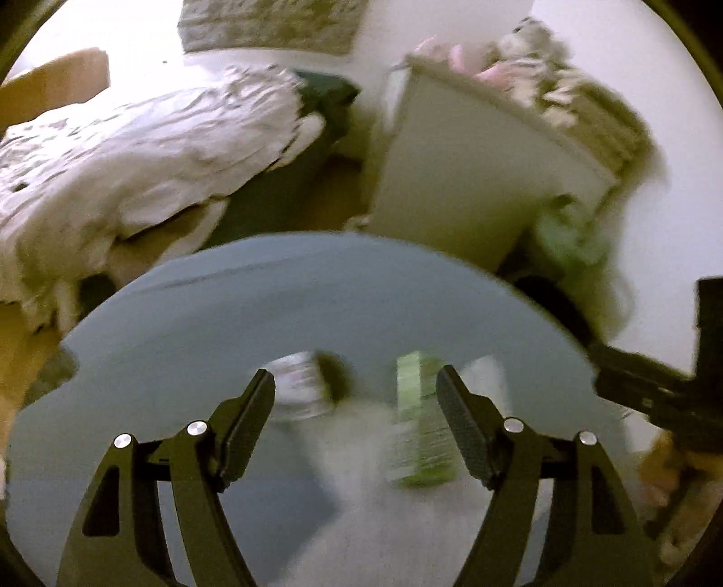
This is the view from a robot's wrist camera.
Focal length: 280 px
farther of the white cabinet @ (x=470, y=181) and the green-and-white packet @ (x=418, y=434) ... the white cabinet
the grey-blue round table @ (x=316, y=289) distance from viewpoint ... 20.1 cm
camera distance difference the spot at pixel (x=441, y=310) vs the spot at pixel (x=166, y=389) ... 9.9 cm
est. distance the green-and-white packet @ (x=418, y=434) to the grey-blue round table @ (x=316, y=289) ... 12.1 cm
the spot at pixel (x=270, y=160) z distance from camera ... 61.4 cm
